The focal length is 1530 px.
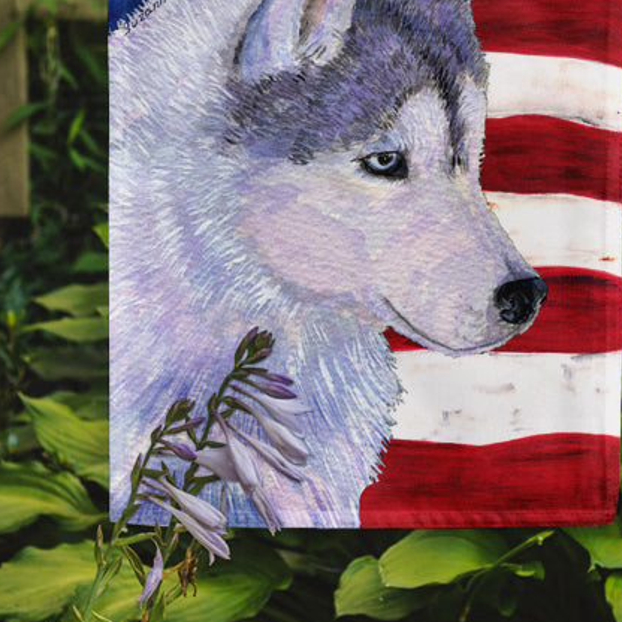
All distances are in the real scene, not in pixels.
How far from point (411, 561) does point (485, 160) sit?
0.58m

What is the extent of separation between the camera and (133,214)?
203 centimetres

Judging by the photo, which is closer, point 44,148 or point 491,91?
point 491,91

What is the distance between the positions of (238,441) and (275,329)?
461mm

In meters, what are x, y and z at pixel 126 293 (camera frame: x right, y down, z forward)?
(-0.24, -0.02, 2.02)

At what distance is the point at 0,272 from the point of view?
371 centimetres

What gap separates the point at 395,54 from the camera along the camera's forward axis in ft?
6.82

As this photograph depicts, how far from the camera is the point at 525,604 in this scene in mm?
2443

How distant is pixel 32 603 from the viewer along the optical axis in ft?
7.58

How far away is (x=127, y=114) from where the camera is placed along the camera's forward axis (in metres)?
2.03

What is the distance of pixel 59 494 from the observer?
264cm

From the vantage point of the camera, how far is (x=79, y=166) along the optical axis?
368cm

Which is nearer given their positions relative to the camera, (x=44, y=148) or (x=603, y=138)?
(x=603, y=138)

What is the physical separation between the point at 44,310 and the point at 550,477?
6.28 feet

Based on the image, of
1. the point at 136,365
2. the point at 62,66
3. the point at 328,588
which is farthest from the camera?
the point at 62,66

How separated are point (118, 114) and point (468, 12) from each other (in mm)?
482

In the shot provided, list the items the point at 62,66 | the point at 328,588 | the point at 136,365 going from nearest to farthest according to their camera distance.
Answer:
the point at 136,365 < the point at 328,588 < the point at 62,66

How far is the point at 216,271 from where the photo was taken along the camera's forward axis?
2.04 meters

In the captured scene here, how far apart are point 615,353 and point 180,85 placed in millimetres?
683

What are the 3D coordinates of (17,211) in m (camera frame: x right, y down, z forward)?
(-0.70, -0.23, 3.66)

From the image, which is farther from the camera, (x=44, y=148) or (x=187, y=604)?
(x=44, y=148)

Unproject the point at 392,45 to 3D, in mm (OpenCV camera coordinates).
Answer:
(109, -353, 2071)

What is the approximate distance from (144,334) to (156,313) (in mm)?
32
